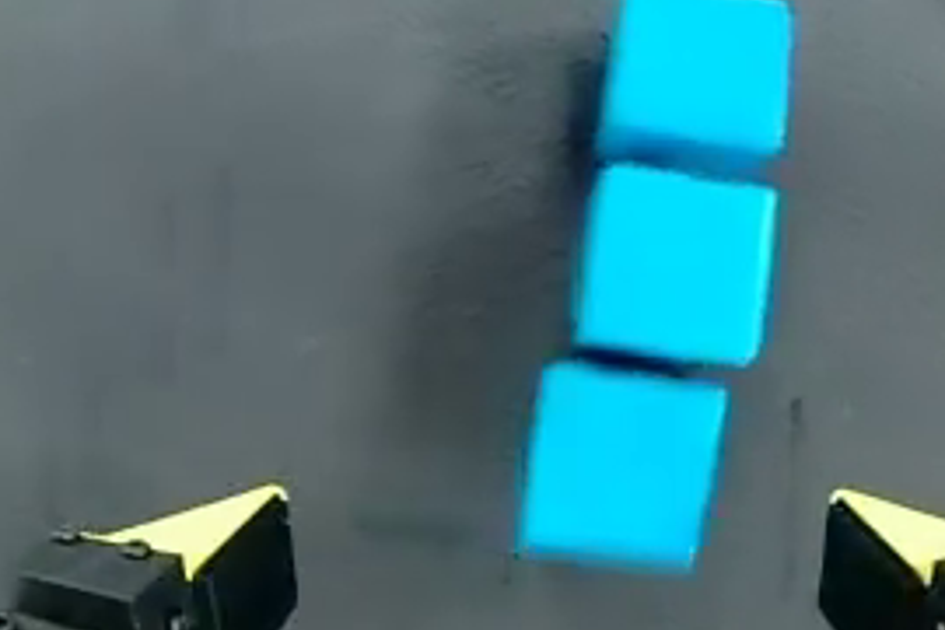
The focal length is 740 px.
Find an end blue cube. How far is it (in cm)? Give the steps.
Location: (617, 481)
Edge pixels: (531, 454), (711, 484)
Apparent size = √((711 - 531)² + (484 - 454)²) = 182 px
Physical size ≈ 3.1 cm
Distance = focal length · physical size / apparent size = 740 · 3.1 / 182 = 12.6 cm
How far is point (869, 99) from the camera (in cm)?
15.7
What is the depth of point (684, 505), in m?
0.116
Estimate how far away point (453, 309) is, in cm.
14.8
